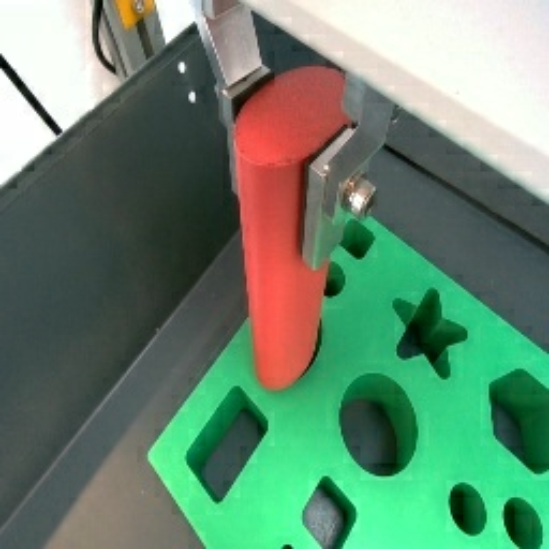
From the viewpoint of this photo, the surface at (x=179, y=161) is 28.8 cm away.
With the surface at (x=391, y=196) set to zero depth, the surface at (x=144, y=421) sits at -8.4 cm.
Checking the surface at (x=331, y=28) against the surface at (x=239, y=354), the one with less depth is the surface at (x=331, y=28).
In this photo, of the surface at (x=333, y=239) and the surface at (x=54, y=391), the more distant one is the surface at (x=54, y=391).
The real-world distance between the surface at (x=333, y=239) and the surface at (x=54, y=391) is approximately 24.6 cm.
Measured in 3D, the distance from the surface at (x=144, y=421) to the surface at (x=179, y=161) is 17.0 cm.
